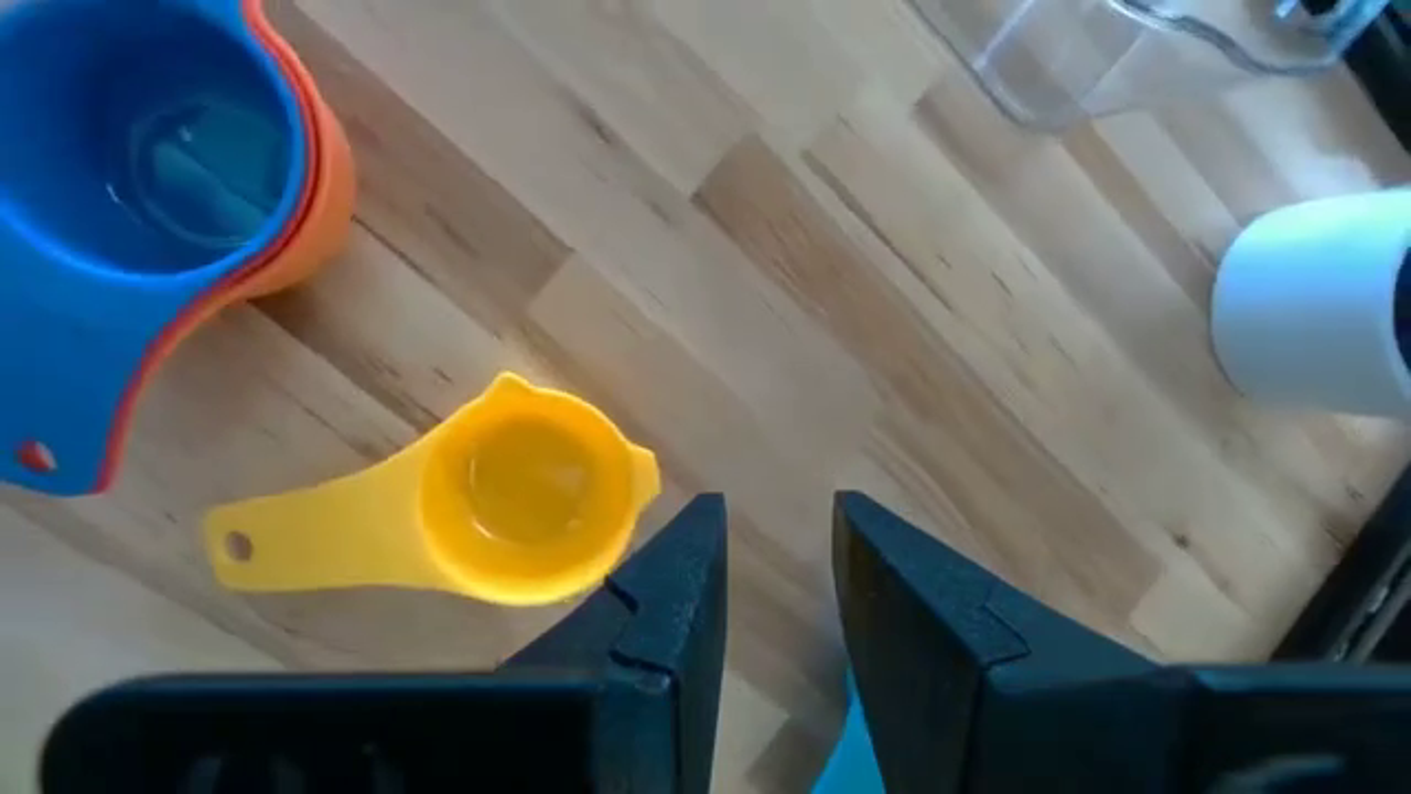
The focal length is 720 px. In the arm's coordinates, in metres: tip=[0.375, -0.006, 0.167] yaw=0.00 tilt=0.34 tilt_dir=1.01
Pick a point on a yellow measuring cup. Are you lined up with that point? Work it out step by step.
Yellow measuring cup: pixel (492, 514)
Going straight down, the gripper lands at: (665, 414)
Gap right in the image ≈ -0.065 m
Gap up in the image ≈ -0.035 m
Image right, in the arm's axes = (cos(yaw), sin(yaw)) = (cos(0.00), sin(0.00)) = (1.000, 0.000)
Image up, in the arm's axes = (-sin(yaw), cos(yaw)) = (0.000, 1.000)
Move = gap right · image right + gap up · image up = -0.065 · (1.000, 0.000) + (-0.035) · (0.000, 1.000) = (-0.065, -0.035) m
New position = tip + move = (0.375, -0.006) + (-0.065, -0.035) = (0.310, -0.041) m
Distance to move = √((-0.065)² + (-0.035)²) = 0.074 m
Lined up (within 0.02 m)? 0.074 ≥ 0.02, so no
